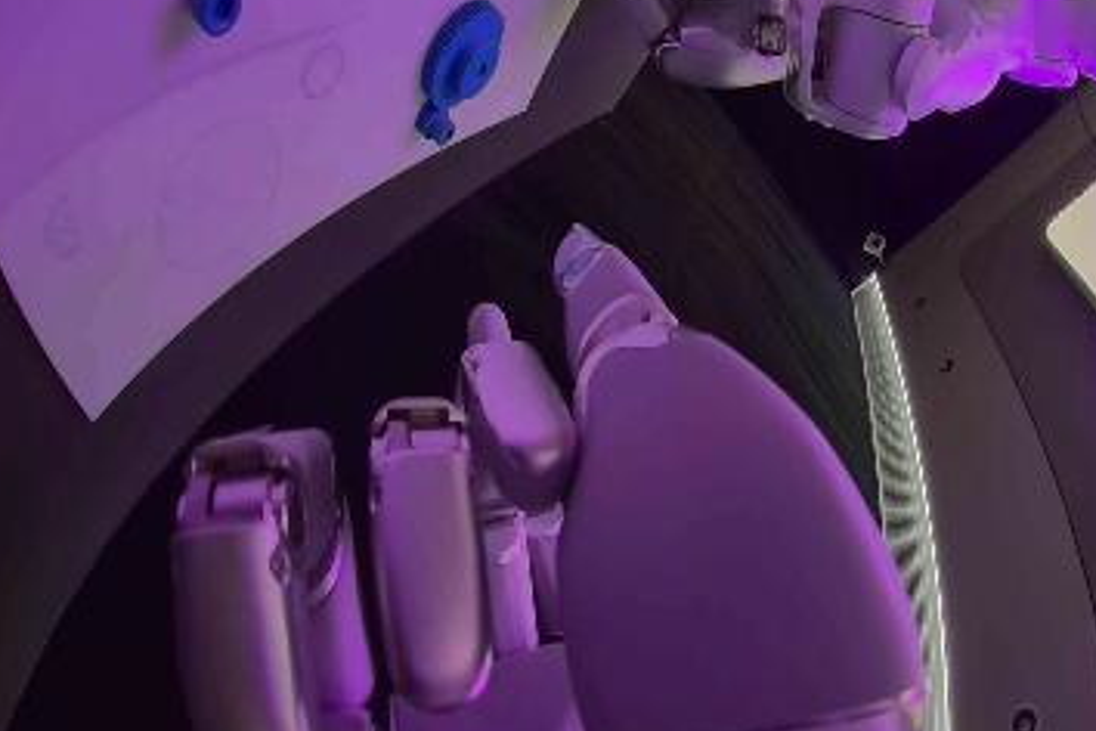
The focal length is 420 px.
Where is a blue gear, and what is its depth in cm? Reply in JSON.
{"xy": [459, 57], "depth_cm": 20.9}
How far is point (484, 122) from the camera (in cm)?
32.8
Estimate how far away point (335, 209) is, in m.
0.220
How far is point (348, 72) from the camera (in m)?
0.155
